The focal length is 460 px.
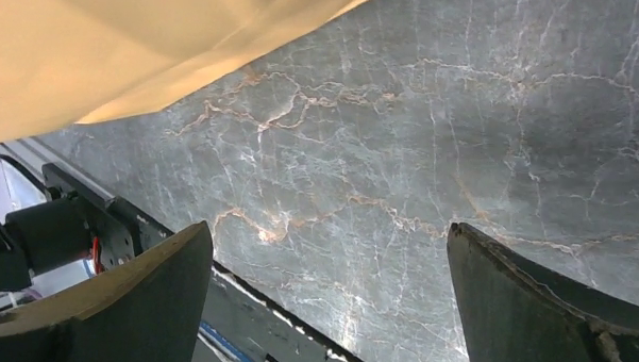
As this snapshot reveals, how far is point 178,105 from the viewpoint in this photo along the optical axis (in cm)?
29.6

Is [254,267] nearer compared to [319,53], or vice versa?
[319,53]

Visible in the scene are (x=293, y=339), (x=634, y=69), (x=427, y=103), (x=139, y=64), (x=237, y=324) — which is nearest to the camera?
(x=634, y=69)

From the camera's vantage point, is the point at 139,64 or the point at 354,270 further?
the point at 354,270

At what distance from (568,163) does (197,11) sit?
12.2cm

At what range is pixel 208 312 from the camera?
34.8 centimetres

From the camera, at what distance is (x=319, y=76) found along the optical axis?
0.677 feet

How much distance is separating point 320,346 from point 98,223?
27.0 centimetres

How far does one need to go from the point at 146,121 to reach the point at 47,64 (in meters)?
0.214

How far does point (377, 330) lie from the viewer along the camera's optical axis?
22.8 cm

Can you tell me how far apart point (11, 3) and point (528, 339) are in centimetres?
12.3

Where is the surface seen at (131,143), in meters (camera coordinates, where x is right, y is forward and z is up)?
(-0.145, 0.359, 0.029)

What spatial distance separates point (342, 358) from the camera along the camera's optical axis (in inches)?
9.98

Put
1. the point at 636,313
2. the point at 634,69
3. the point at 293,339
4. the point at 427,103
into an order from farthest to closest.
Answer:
1. the point at 293,339
2. the point at 427,103
3. the point at 634,69
4. the point at 636,313

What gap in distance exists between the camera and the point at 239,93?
249 millimetres

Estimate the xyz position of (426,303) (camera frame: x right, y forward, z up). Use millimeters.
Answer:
(47, 201, -54)

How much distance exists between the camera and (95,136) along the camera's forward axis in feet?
1.334

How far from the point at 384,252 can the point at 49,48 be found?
150mm

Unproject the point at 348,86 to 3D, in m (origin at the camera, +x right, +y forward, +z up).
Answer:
(0.012, 0.197, 0.040)

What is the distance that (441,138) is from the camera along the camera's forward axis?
0.173m

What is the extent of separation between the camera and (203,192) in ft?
1.000

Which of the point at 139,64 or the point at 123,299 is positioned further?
the point at 139,64

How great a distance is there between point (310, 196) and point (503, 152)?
0.103 meters
